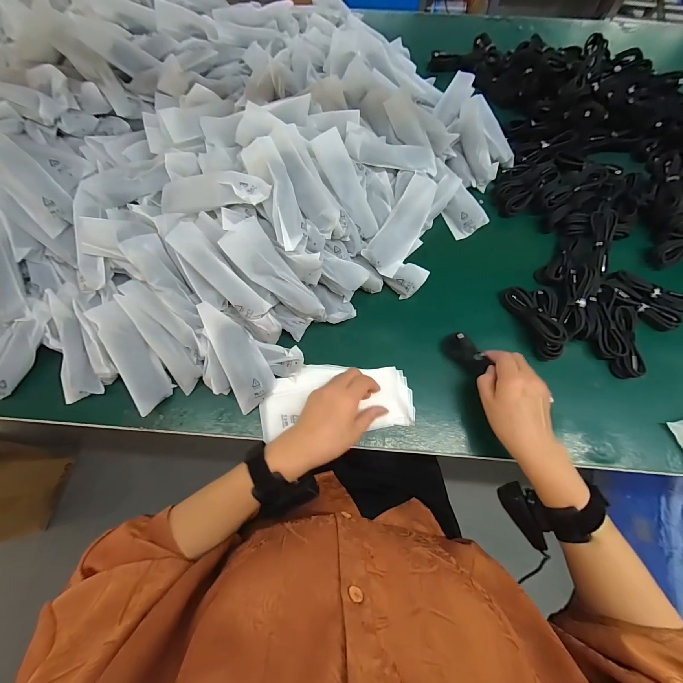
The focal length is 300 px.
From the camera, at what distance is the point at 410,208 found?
451 mm

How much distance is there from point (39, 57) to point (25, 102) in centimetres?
10.3

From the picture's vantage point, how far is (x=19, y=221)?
0.407 meters

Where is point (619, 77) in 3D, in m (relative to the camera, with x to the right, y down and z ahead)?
(0.549, -0.520, 0.597)

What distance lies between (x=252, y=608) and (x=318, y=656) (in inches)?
2.31

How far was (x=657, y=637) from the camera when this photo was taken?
26.4 cm

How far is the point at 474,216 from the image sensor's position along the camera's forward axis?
51.4 cm

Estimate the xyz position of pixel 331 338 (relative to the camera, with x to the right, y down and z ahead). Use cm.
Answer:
(-1.5, -0.5, 46.3)

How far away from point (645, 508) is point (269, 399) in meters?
1.117

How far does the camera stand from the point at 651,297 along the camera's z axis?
47.1cm

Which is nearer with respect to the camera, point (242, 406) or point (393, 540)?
point (393, 540)

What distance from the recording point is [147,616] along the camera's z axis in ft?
0.732

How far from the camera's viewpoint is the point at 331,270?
0.431 metres

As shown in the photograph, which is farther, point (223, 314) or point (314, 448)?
point (223, 314)

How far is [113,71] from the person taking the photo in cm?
46.8

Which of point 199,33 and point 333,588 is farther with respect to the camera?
point 199,33

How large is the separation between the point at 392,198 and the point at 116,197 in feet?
1.318

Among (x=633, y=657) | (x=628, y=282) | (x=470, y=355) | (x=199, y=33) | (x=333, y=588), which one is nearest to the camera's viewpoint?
(x=333, y=588)

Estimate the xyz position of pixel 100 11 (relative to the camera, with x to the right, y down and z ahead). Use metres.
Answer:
(-0.430, -0.589, 0.541)

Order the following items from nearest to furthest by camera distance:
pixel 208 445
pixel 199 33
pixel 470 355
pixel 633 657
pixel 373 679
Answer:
pixel 373 679 < pixel 633 657 < pixel 470 355 < pixel 199 33 < pixel 208 445

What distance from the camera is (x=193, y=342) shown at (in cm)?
41.7

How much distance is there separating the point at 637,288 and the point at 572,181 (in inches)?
8.20

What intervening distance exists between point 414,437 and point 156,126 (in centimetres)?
56.2
